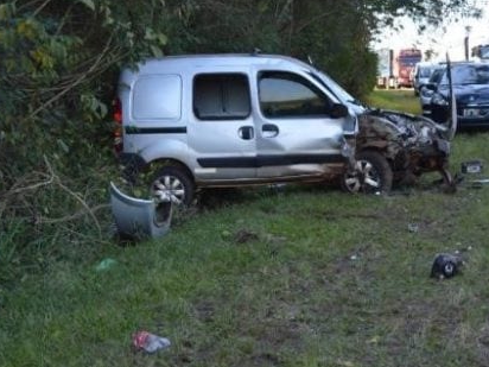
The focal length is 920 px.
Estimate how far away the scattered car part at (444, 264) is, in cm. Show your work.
Edge pixels: (431, 265), (462, 265)
True size ≈ 24.5 cm
Apparent size = 462 − 431 = 31 px
Distance from the camera = focal length × true size / apparent size = 920 × 24.5 / 31 = 727.1 cm
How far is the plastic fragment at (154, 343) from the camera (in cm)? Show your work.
Edge pixels: (133, 336), (168, 347)
True size ≈ 22.2 cm
Apparent size = √((168 − 133)² + (347 − 336)²) = 37 px
Distance from the camera = focal length × true size / apparent size = 920 × 22.2 / 37 = 552.0 cm
